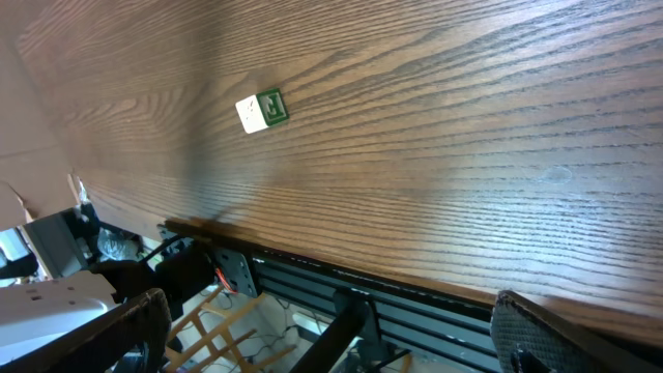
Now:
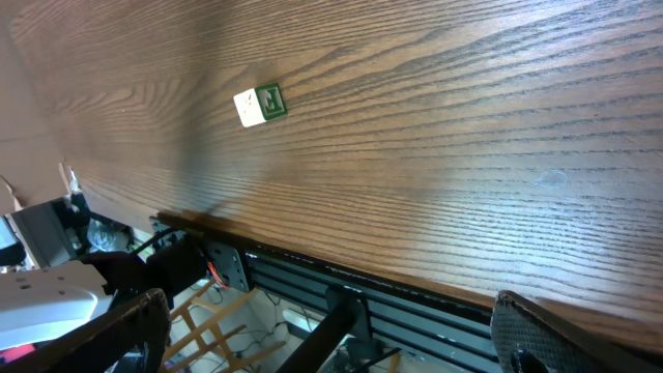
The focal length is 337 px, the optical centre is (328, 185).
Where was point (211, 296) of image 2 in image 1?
[221, 302]
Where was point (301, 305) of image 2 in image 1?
[310, 308]
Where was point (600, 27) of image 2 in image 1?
[598, 22]
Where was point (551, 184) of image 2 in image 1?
[555, 181]
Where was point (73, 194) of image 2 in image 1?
[82, 204]
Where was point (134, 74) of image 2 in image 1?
[137, 84]
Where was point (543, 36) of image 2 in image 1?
[541, 33]
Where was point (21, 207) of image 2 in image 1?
[32, 219]
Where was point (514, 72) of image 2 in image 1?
[513, 69]
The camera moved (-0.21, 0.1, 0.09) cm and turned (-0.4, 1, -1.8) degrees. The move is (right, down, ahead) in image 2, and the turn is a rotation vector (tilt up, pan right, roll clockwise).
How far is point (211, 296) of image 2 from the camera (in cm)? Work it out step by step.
Same point in image 1: (221, 302)
Lens distortion: small
Corrected for the turn = (221, 302) rotated by (0.4, -1, 1.8) degrees = (211, 297)
Disparity in y = 297 - 296 = 1 px, too small to triangulate
Depth ~ 217.9 cm
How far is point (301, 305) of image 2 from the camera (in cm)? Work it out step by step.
Same point in image 1: (310, 308)
Lens distortion: small
Corrected for the turn = (310, 308) rotated by (0.4, -1, 1.8) degrees = (300, 305)
Disparity in x = 300 - 301 = -1 px, too small to triangulate
Depth ~ 38.5 cm
